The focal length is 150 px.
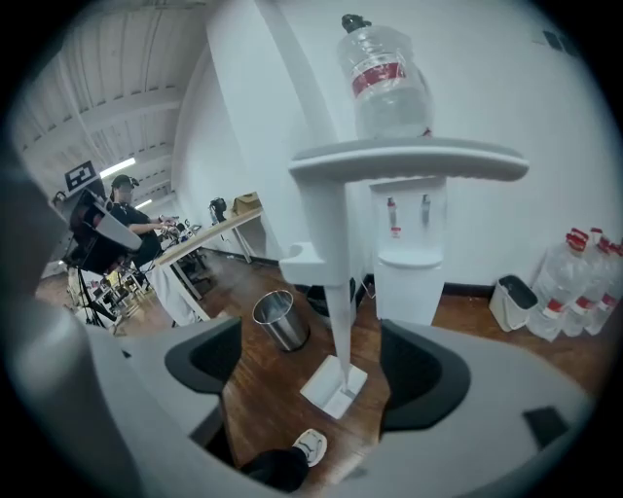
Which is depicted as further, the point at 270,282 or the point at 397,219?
the point at 270,282

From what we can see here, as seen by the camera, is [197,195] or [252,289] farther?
[197,195]

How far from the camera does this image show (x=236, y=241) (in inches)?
90.59

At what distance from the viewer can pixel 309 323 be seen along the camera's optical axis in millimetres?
917

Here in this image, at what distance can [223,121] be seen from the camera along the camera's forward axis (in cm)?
105.6

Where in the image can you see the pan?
(336,384)

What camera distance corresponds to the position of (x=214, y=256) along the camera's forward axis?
331.2 centimetres

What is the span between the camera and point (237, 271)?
6.761 feet

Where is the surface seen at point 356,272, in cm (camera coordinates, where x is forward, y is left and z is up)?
(88.1, -28.5, -16.2)

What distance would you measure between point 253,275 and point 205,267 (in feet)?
5.90

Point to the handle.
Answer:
[340, 293]

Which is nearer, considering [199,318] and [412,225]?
[412,225]

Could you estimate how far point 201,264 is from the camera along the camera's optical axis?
2678 mm

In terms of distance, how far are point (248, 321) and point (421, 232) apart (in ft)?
4.22

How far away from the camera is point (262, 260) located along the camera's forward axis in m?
1.98

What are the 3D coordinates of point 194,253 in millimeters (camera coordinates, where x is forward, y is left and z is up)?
(2611, 2460, -136)

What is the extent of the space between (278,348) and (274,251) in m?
1.07

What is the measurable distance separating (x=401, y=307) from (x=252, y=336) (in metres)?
0.99

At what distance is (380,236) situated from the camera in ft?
1.79
